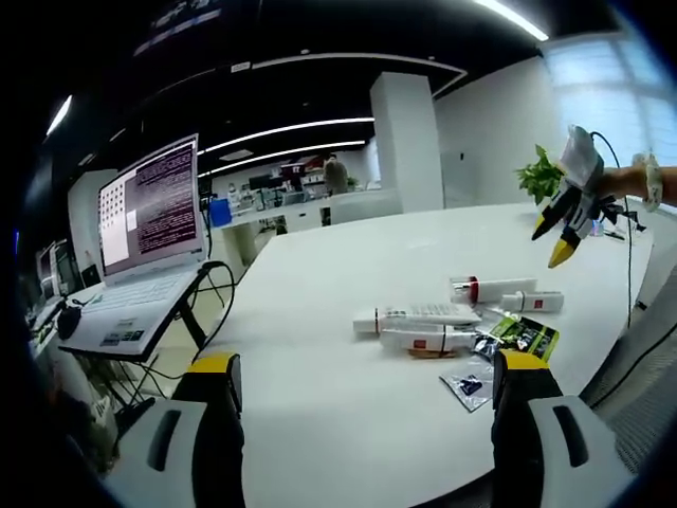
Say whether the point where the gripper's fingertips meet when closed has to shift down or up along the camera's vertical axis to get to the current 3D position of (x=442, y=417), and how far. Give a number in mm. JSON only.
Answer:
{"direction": "down", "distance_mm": 104}

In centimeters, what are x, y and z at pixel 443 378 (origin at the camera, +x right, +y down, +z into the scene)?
(9.4, 13.4, 21.7)

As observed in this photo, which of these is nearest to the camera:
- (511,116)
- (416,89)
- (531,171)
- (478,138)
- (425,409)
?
(425,409)

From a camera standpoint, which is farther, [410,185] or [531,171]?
[410,185]

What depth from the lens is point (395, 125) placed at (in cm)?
239.1

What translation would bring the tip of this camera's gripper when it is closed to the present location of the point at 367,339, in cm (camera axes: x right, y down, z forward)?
(1.2, 6.3, 18.4)

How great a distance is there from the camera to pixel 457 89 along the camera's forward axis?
241.7 centimetres

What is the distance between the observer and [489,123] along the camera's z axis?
212.4 cm

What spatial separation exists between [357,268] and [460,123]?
10.751 feet

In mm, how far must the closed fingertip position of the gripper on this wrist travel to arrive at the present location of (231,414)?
80

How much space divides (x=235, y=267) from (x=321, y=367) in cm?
265.5

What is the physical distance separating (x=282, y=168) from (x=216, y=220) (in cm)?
271.8

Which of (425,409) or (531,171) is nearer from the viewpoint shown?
(425,409)

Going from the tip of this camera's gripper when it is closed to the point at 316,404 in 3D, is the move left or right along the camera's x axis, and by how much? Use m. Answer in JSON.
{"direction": "left", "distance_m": 0.046}

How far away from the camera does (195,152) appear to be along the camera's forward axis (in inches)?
11.54

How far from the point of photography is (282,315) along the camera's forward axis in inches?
15.32

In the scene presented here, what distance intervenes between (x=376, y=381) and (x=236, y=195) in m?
5.79

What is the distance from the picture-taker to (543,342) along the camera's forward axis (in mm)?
214

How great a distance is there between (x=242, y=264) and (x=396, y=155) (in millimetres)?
2434

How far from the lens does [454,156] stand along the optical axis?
299.9cm

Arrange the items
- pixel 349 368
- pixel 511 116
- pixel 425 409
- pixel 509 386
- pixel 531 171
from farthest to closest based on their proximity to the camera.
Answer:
pixel 511 116
pixel 531 171
pixel 349 368
pixel 425 409
pixel 509 386

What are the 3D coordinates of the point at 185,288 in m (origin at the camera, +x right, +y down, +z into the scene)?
(-0.250, 0.040, 0.245)

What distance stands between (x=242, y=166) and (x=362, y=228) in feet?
17.80

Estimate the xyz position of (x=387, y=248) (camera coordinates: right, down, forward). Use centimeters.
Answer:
(8.3, -3.8, 68.6)

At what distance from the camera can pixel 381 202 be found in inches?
52.24

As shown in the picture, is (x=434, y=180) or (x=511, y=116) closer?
(x=511, y=116)

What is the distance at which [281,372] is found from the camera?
257 millimetres
